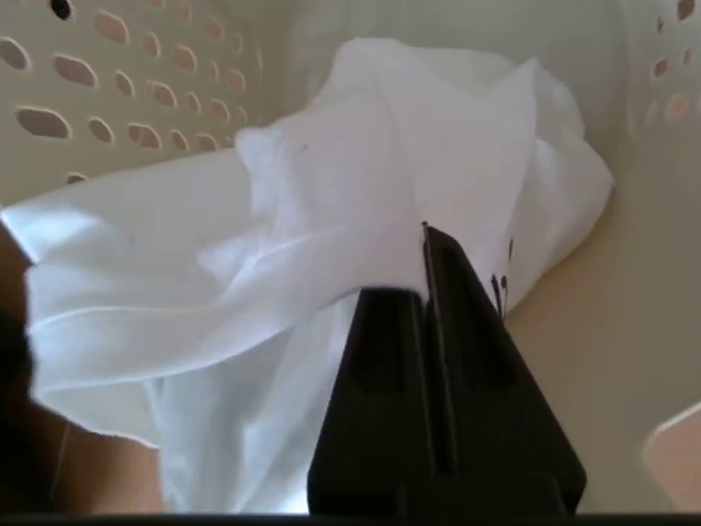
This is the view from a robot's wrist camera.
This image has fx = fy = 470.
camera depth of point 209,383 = 0.158 meters
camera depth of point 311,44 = 0.453 meters
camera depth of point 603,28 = 0.370 meters
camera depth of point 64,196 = 0.196 meters
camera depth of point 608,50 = 0.371 meters
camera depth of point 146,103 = 0.301 meters
